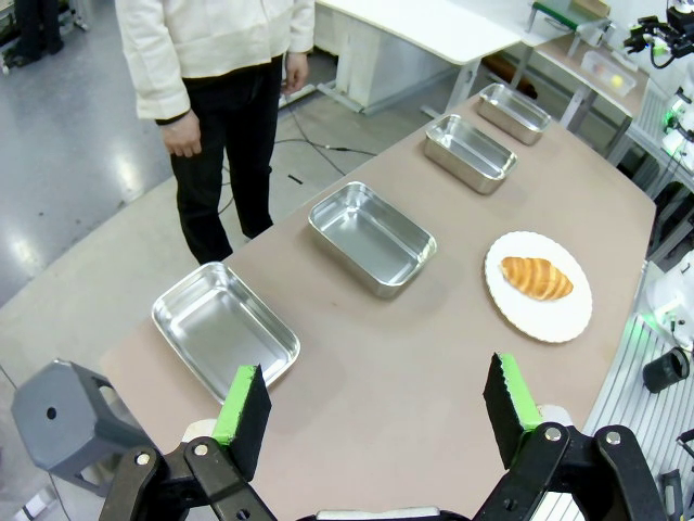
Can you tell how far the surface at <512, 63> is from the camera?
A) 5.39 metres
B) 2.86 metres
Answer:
B)
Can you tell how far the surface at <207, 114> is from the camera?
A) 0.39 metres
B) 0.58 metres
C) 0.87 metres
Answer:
C)
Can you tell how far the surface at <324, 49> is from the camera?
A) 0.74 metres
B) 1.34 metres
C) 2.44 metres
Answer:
C)
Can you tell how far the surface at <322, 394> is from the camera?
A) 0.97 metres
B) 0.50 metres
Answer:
B)
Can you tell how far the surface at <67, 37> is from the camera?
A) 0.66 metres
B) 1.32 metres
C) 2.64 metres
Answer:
C)
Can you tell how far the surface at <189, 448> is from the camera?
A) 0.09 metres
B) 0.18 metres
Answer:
A)
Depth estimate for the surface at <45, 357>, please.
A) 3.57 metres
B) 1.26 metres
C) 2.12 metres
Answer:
B)
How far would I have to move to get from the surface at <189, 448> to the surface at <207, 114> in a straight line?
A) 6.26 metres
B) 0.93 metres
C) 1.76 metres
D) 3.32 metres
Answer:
B)
